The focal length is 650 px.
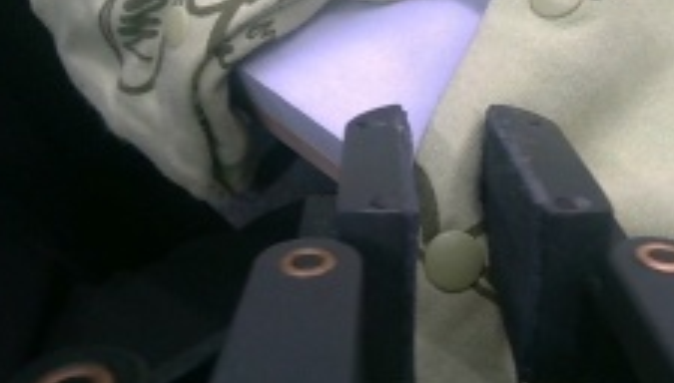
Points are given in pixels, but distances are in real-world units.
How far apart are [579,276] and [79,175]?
28.8 cm

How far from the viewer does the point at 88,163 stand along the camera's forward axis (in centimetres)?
32.2

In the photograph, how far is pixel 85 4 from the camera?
0.529 ft

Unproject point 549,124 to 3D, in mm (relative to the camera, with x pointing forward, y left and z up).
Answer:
(95, -32, 10)

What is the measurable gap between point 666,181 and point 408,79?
52 millimetres

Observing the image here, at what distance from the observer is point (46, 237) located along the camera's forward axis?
0.983ft

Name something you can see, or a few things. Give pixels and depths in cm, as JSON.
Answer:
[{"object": "snap button", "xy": [456, 258], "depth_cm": 10.2}]

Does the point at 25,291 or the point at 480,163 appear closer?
the point at 480,163

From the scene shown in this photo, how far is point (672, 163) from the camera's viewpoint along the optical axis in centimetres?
10.8

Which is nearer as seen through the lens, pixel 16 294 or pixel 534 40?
pixel 534 40

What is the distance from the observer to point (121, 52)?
0.507 feet

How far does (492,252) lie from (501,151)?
0.016 meters

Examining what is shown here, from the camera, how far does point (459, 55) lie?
0.130 meters

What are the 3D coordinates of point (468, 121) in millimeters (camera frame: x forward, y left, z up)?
(103, -21, 11)

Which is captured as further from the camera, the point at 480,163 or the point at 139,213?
the point at 139,213

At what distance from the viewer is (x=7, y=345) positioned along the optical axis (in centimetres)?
25.5

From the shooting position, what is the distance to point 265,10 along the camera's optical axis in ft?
0.438

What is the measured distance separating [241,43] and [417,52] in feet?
0.121
